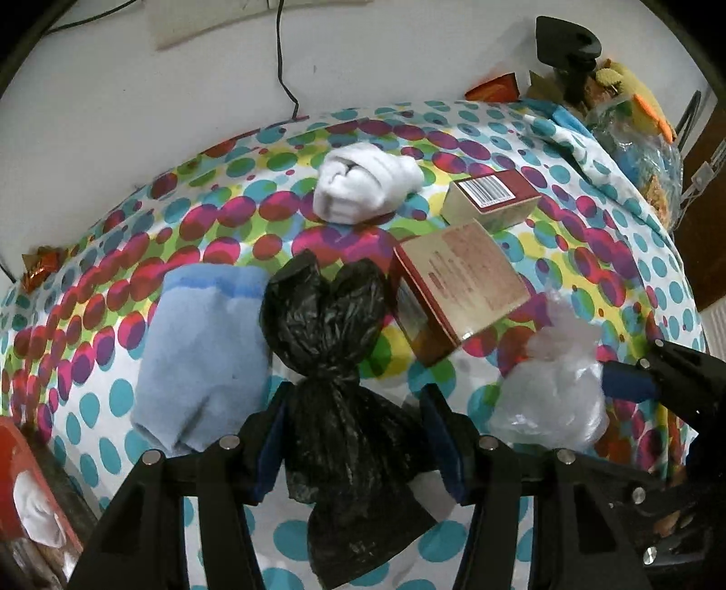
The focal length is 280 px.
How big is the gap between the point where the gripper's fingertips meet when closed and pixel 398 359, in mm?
24

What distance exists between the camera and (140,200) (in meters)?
0.172

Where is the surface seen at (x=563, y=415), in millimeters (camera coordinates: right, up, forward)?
(82, -41, 84)

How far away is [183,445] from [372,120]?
0.270 metres

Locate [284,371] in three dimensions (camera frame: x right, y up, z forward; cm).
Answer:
(-3.5, -2.8, 12.8)

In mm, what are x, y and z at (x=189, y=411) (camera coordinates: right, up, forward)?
(-64, -37, 87)

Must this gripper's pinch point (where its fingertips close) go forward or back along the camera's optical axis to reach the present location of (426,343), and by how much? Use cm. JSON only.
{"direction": "back", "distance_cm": 1.9}

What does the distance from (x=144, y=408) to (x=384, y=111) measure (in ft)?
0.936

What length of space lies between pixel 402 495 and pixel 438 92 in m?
0.348

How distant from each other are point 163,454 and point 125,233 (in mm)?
193

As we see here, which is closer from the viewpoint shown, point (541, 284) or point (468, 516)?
point (468, 516)

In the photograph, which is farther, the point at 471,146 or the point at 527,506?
the point at 471,146

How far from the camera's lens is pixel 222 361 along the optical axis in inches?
4.11

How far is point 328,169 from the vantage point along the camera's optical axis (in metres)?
0.135

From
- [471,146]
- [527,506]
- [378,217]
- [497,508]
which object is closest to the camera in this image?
[497,508]

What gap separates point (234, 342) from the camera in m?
0.113

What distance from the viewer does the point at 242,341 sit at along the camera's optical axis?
0.117m

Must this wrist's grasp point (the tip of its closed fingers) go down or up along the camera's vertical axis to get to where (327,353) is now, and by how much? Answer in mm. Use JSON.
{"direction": "up", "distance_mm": 20}

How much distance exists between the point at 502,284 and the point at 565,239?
0.129 m

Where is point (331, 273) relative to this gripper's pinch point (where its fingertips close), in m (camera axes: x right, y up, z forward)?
(-0.014, 0.056, 0.017)

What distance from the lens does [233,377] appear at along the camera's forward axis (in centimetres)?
10.6

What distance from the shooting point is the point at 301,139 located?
7.62 inches

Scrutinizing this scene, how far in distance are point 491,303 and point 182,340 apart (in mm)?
123

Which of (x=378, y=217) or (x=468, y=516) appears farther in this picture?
(x=378, y=217)

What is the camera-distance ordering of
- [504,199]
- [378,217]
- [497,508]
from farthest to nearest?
[378,217]
[504,199]
[497,508]

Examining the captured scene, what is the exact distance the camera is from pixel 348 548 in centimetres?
7.5

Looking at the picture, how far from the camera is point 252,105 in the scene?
0.175 m
